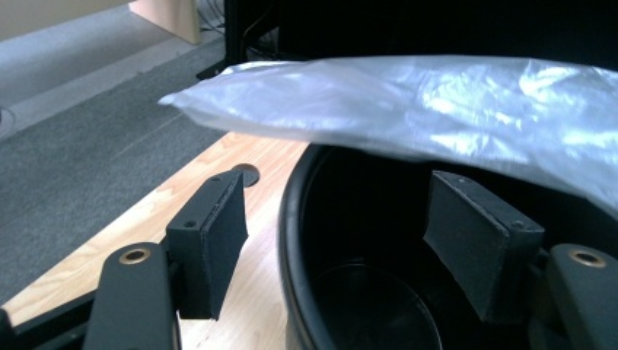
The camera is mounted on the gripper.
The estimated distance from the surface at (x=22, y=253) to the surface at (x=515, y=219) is 53.6in.
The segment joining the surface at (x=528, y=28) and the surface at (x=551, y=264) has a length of 46.6in.
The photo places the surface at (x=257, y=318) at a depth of 15.0in.
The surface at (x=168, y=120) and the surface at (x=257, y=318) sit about 51.2in from each other.
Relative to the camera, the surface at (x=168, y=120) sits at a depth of 57.5in.
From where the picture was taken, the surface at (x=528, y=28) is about 37.7in away.
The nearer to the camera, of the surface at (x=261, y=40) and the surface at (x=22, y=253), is the surface at (x=22, y=253).
